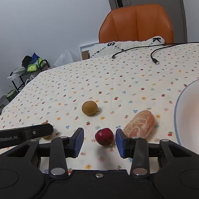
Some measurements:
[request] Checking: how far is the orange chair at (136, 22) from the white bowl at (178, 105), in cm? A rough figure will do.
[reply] ~79 cm
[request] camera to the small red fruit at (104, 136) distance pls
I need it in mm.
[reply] ~175 mm
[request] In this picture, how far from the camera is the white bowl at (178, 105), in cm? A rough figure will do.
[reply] ~15 cm
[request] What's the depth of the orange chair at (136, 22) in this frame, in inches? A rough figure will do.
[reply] ~30 in
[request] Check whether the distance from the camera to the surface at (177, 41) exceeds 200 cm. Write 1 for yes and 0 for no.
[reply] 0
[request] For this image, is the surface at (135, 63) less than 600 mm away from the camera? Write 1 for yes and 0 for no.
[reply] 1
